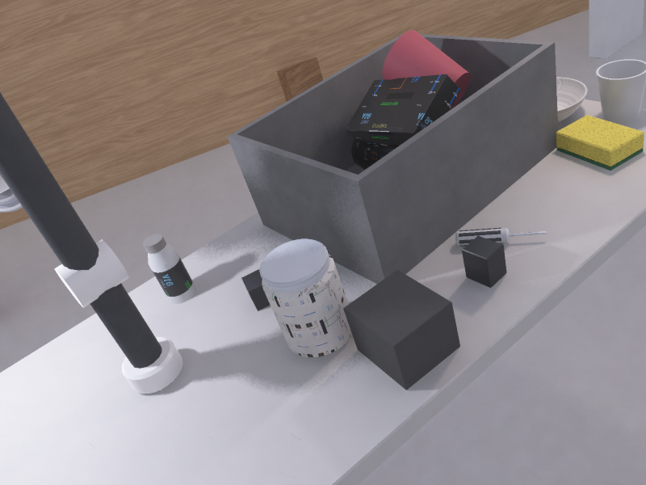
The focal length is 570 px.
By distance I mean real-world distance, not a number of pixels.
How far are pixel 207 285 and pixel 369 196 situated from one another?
32.7 cm

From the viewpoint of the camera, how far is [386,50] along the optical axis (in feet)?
3.317

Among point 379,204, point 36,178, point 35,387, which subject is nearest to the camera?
point 36,178

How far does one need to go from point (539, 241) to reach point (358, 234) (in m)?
0.240

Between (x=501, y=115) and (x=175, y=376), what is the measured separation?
0.563m

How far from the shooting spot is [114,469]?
0.643m

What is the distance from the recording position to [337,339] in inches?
26.77

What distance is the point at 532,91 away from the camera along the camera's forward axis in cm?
82.7

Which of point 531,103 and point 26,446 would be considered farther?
point 531,103

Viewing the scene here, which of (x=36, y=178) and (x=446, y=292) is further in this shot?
(x=446, y=292)

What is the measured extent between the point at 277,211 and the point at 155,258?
0.650ft

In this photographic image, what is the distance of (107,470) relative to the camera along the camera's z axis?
645 millimetres

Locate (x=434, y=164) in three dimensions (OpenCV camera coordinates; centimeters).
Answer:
(14.3, -10.1, 73.8)

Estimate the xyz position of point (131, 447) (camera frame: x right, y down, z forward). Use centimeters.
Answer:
(-22.2, 23.7, 66.2)

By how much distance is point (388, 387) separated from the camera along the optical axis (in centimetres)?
63.0

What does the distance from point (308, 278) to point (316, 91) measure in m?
0.430

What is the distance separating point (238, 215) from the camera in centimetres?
295.6

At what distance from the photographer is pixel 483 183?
820 mm

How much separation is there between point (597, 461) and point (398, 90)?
1139 millimetres

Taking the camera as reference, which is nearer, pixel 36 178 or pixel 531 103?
pixel 36 178

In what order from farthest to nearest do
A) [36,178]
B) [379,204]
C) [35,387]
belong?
[35,387], [379,204], [36,178]

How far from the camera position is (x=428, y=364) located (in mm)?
624

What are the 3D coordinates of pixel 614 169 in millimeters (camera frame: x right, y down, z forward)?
(424, -106, 830)
